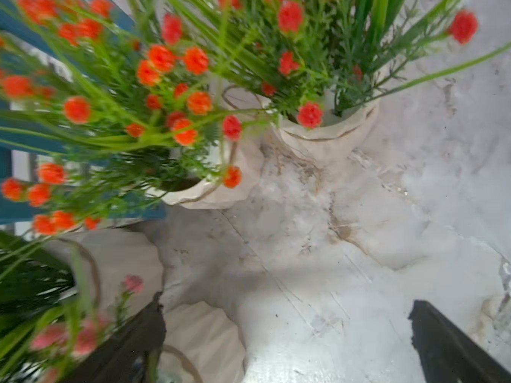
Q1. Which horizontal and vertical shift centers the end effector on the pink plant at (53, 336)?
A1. 102 mm left, 21 mm down

